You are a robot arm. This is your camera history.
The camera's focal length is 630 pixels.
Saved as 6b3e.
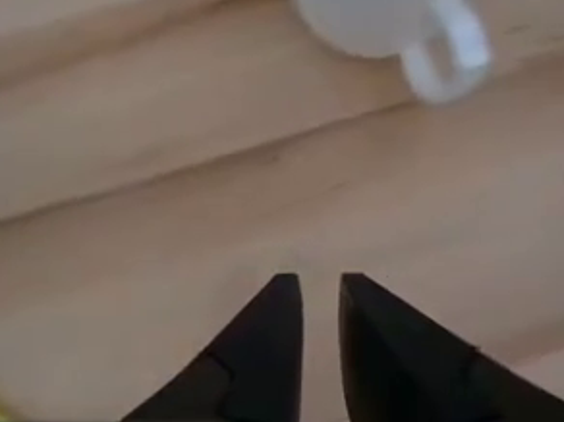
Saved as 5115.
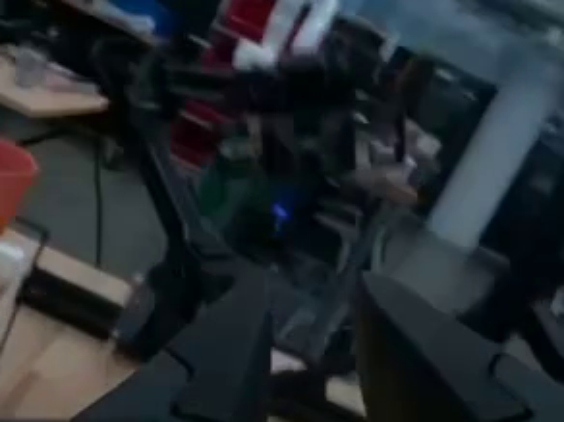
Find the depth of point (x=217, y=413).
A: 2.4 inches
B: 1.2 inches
A: 2.4 inches
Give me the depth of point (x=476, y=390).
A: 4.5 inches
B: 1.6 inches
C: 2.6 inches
C: 2.6 inches
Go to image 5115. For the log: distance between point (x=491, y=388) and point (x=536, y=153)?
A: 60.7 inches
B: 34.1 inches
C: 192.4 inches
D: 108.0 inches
C: 192.4 inches
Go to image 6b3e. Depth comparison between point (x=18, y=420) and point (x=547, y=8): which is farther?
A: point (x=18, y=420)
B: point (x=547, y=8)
B: point (x=547, y=8)
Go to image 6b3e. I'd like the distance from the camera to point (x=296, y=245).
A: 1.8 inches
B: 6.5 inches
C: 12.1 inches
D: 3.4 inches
C: 12.1 inches
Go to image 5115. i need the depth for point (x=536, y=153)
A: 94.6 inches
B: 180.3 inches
B: 180.3 inches
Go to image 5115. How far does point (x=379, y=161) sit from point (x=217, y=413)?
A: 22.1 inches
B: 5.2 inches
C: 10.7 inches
A: 22.1 inches
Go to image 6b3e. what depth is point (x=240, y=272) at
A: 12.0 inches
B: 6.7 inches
A: 12.0 inches
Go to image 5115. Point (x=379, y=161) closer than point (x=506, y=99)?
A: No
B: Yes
B: Yes
